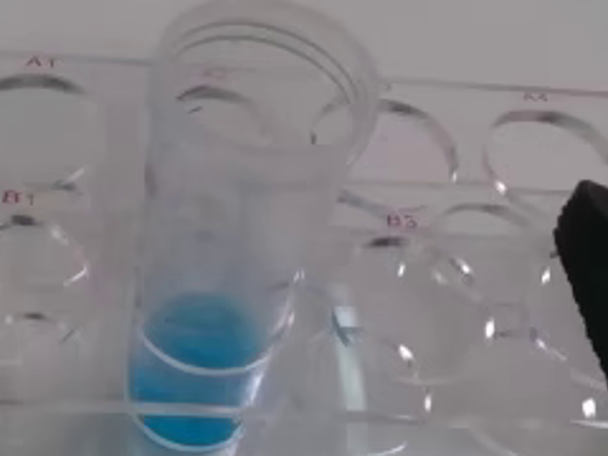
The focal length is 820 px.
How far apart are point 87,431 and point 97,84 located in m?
0.086

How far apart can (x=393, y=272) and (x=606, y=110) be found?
67mm

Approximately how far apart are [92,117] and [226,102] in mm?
55

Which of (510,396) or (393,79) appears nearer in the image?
(510,396)

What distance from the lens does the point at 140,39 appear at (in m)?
0.281

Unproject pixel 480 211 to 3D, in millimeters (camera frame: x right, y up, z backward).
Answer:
(34, 3, -173)

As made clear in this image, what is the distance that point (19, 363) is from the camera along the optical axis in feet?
0.517

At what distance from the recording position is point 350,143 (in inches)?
4.27

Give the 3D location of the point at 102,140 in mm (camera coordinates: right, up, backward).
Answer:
(-40, 17, -158)

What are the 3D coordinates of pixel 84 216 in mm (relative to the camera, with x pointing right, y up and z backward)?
(-42, 2, -152)

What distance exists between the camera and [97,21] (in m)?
0.281

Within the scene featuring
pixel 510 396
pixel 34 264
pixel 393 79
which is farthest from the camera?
pixel 393 79

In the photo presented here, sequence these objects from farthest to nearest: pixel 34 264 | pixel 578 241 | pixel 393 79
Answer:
pixel 393 79
pixel 34 264
pixel 578 241

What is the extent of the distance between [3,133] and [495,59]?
19.9 cm

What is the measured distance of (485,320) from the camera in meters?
0.165

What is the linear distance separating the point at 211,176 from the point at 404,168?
73mm

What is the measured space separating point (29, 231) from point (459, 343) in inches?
3.36

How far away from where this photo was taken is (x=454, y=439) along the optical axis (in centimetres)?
21.5

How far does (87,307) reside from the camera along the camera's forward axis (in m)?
0.153

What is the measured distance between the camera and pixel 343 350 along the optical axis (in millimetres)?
165

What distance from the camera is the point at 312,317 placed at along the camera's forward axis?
0.165 m

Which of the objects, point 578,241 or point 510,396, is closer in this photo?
point 578,241

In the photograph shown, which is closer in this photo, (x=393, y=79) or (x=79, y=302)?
(x=79, y=302)
